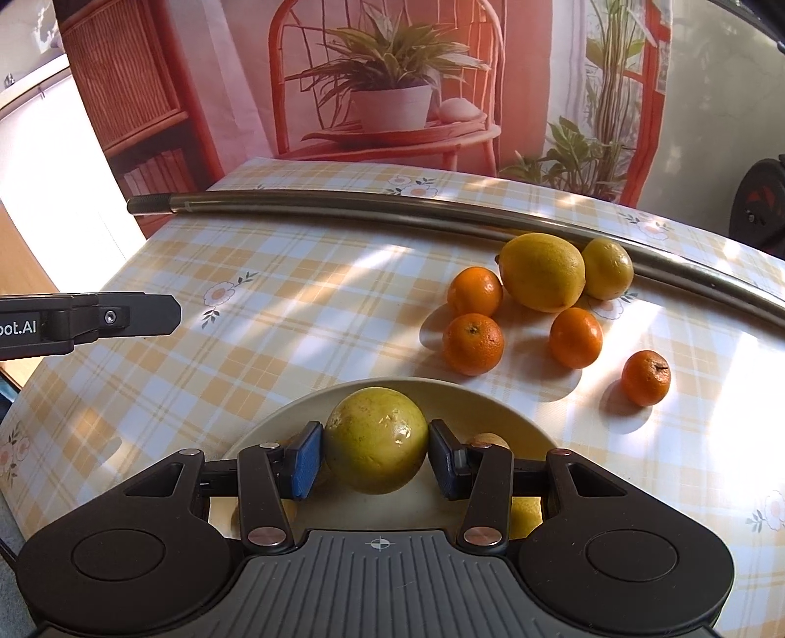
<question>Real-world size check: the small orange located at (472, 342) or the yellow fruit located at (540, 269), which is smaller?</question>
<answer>The small orange</answer>
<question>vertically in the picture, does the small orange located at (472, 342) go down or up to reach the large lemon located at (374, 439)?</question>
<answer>Down</answer>
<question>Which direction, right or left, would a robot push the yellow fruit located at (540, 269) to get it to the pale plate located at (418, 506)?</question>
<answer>Left</answer>
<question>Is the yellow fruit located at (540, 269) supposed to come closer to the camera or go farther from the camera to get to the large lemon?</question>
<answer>Closer</answer>
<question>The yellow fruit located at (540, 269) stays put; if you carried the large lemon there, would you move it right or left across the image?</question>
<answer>Right</answer>
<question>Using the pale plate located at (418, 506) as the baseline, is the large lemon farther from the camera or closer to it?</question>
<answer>Closer</answer>
